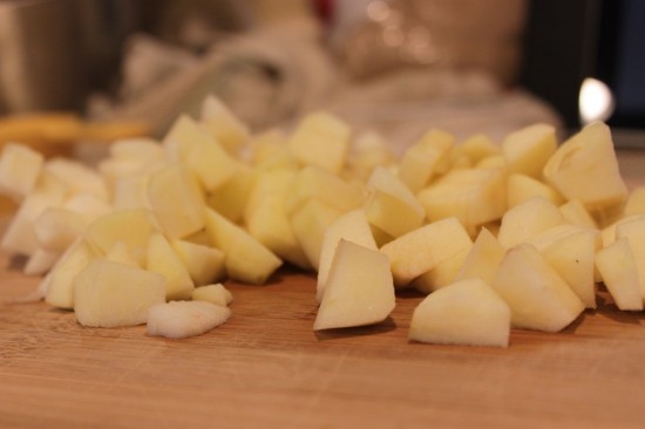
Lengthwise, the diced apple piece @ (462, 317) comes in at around 0.020m.
